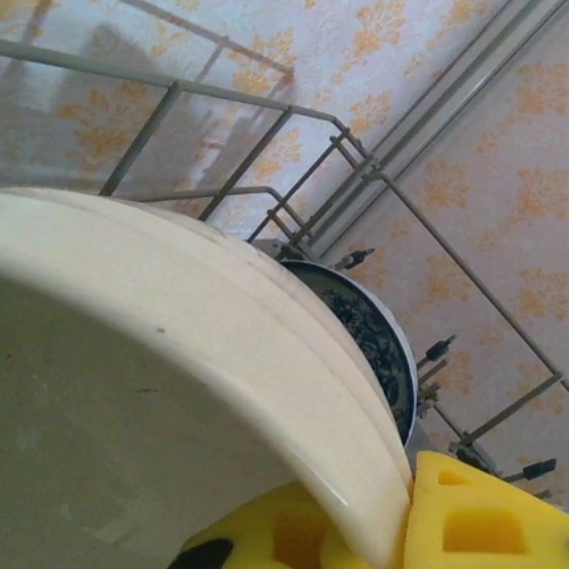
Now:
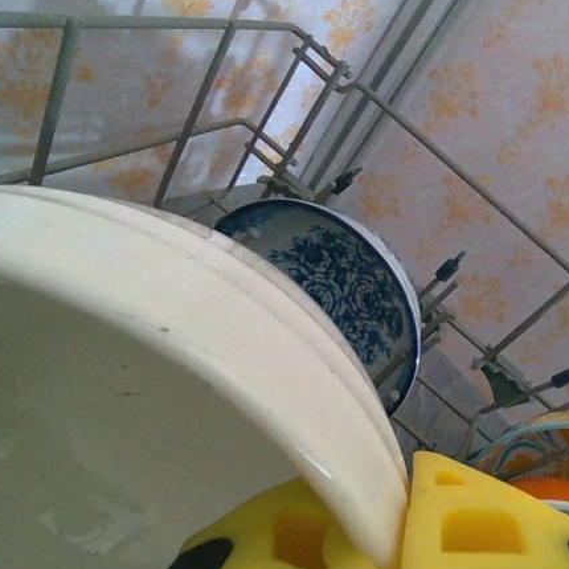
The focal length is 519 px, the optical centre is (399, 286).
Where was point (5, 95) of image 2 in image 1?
[87, 137]
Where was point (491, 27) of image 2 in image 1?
[486, 137]
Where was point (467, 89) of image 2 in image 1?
[459, 184]
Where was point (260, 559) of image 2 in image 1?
on the gripper
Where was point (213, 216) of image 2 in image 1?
hidden
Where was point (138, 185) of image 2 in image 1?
hidden
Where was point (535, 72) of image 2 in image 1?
[519, 179]
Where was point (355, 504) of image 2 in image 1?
on the gripper
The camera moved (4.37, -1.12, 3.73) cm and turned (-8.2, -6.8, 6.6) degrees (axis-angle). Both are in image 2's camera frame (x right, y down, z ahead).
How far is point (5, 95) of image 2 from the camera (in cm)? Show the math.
Match in image 1: (87, 137)
Lens distortion: small
Corrected for the turn = (87, 137) rotated by (8.2, 6.8, -6.6) degrees = (135, 99)
Disparity in x = 135 - 5 = 130 px
Pixels from centre = 135 - 399 = -264 px
Depth = (focal length × move right - pixels from centre × move ahead) / disparity = (519 × 4.37 - (-264) × 3.73) / 130 = (2268.03 - (-984.72)) / 130 = 3252.75 / 130 = 25.0 cm
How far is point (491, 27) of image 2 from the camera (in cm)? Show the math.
Match in image 1: (486, 137)
Lens distortion: small
Corrected for the turn = (486, 137) rotated by (8.2, 6.8, -6.6) degrees = (534, 34)
Disparity in x = 534 - 491 = 43 px
Pixels from centre = 534 - 399 = 135 px
Depth = (focal length × move right - pixels from centre × move ahead) / disparity = (519 × 4.37 - 135 × 3.73) / 43 = (2268.03 - 503.55) / 43 = 1764.48 / 43 = 41.0 cm
